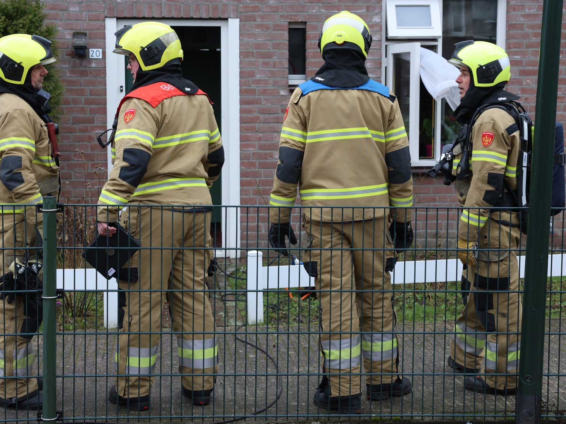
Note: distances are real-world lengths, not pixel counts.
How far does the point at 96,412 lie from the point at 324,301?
4.20 ft

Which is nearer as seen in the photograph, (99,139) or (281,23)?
(99,139)

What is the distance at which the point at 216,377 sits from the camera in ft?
15.6

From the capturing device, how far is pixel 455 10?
868 centimetres

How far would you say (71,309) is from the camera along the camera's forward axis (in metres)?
5.34

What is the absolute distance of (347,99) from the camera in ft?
14.3

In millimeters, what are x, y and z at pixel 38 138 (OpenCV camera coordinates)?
(-1386, -416, 4605)

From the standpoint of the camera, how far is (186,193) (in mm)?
4412

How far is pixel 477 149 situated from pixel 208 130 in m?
1.53

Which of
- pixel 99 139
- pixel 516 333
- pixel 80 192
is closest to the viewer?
pixel 516 333

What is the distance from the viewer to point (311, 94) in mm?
4370

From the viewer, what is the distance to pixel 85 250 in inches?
153

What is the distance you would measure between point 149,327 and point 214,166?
1137mm

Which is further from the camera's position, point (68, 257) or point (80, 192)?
point (80, 192)

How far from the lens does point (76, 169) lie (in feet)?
27.3

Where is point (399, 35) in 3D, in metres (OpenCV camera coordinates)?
(1.21, -1.82, 8.45)

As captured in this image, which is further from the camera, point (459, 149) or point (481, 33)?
point (481, 33)

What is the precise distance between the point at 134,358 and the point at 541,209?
2176 mm

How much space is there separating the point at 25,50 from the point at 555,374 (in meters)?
3.32

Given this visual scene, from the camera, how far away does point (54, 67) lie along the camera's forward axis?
7.81m

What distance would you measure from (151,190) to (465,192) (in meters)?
1.91

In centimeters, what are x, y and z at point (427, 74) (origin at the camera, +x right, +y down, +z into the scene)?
(150, -143, 846)

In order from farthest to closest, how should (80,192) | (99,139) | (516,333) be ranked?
(80,192) → (99,139) → (516,333)
